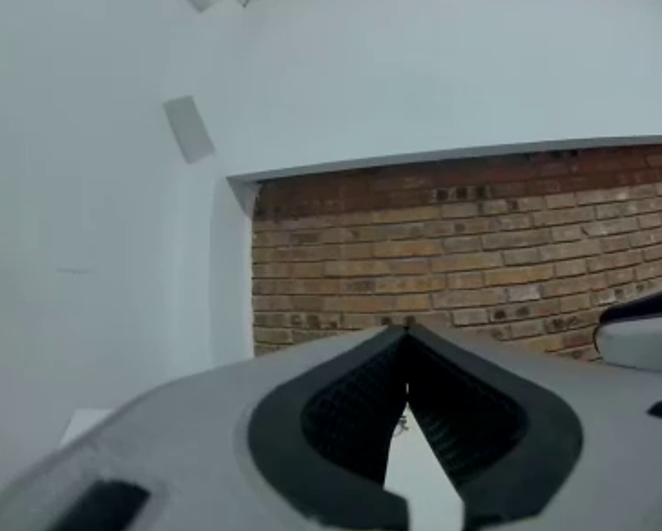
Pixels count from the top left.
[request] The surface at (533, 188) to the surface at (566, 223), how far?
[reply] ~0.167 m
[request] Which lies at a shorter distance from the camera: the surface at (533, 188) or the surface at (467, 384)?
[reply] the surface at (467, 384)
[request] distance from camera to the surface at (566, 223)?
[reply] ~0.695 m
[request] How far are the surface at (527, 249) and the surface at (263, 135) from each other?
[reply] ~0.988 m
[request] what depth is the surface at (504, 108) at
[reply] ~0.632 m
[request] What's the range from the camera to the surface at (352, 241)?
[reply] ~0.954 m
